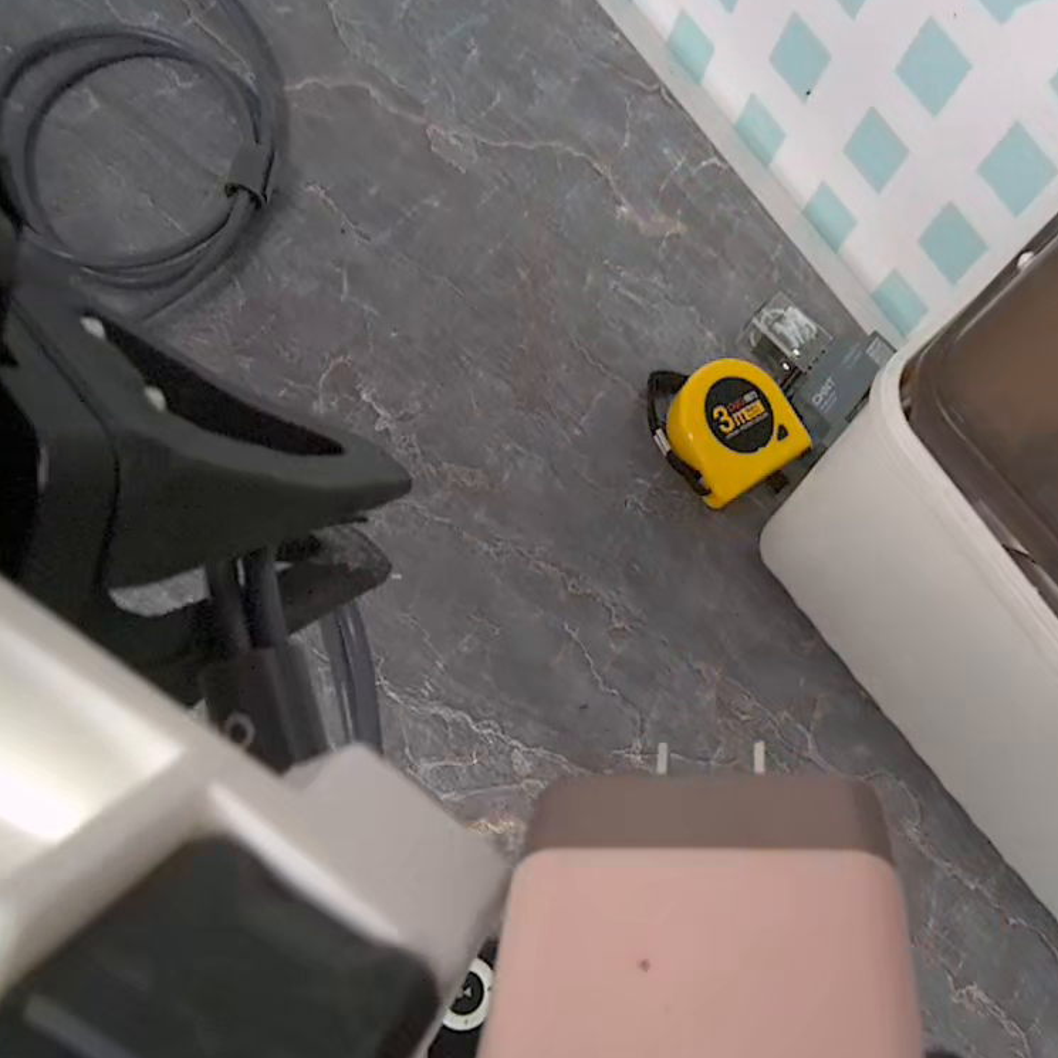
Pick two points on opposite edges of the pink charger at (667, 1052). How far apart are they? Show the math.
Physical size ≈ 3.8 cm
Edges: (481, 1049), (922, 1057)
Size in the image = √((922 - 481)² + (1057 - 1049)²) = 441 px
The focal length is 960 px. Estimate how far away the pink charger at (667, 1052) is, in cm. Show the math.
Depth = focal length × physical size / size in the image = 960 × 3.8 / 441 = 8.3 cm
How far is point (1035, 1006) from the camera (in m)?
0.419
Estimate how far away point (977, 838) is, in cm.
43.5
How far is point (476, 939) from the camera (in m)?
0.098
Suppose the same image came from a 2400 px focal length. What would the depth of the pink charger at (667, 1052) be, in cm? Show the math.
Depth = focal length × physical size / size in the image = 2400 × 3.8 / 441 = 20.7 cm
